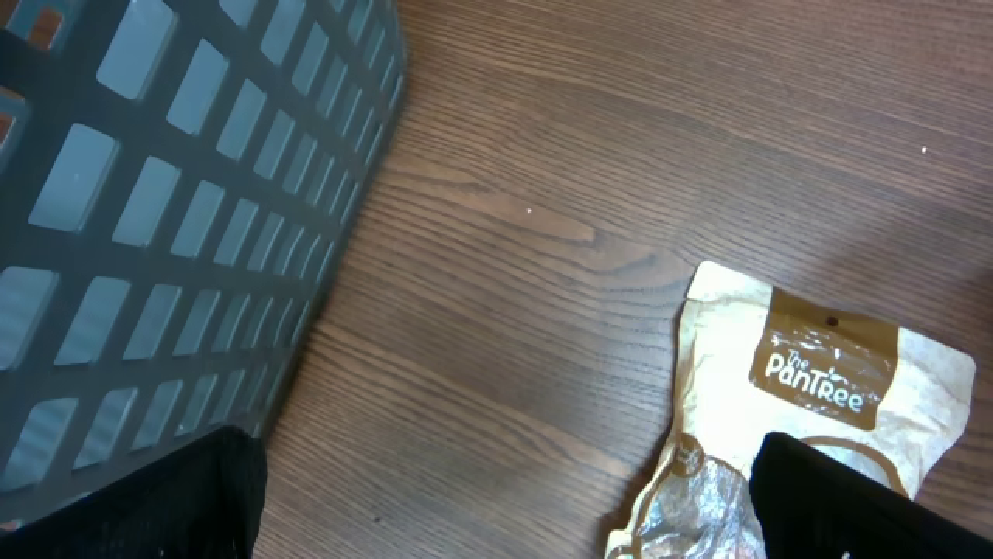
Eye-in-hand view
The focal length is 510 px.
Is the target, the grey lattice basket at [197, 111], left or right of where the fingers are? I'm going with left.
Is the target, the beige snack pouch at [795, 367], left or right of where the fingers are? I'm going with right.
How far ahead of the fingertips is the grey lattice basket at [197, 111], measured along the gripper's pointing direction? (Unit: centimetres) Approx. 8.6 centimetres.
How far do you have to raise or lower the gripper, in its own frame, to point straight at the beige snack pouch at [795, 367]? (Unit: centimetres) Move 9.1 centimetres down.
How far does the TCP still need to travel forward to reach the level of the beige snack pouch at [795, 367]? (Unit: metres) 0.155 metres.
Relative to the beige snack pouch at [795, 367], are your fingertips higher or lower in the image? The fingertips are lower in the image.
